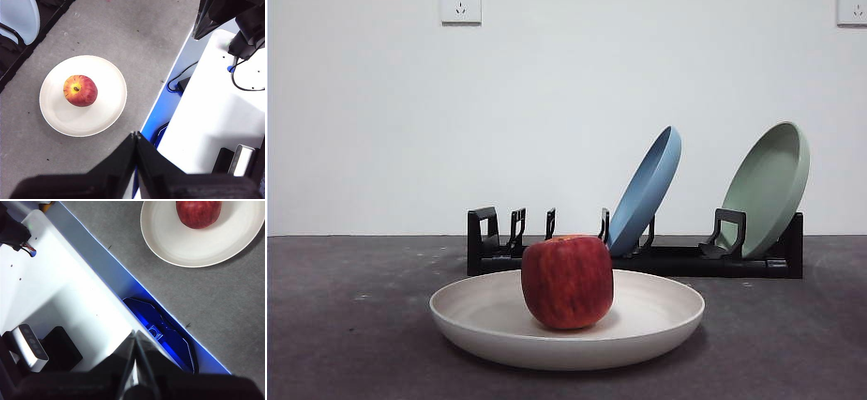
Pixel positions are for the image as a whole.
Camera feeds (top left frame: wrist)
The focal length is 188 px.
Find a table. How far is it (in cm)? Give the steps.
Location: (136, 37)
Edges: (36, 47), (138, 129)
Span in pixels = √((138 − 36)² + (129 − 47)²) = 131 px
Actual span ≈ 34.7 cm
Distance = focal length × actual span ÷ span in pixels = 188 × 34.7 ÷ 131 = 49.8 cm
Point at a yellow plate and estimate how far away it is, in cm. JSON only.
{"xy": [105, 103], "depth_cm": 45.1}
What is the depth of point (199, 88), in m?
0.463
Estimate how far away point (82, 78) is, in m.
0.408
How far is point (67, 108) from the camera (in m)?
0.449
